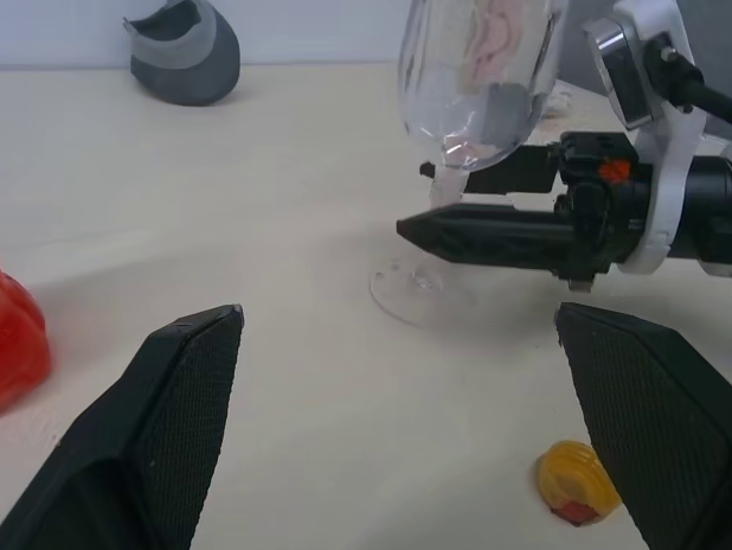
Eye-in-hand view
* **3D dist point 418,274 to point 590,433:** 209 millimeters.
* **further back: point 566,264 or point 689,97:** Point 566,264.
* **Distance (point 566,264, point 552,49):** 90 millimeters.
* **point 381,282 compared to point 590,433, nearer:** Point 590,433.
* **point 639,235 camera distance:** 205 millimeters.
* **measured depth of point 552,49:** 184 millimeters.
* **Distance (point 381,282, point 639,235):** 138 millimeters.
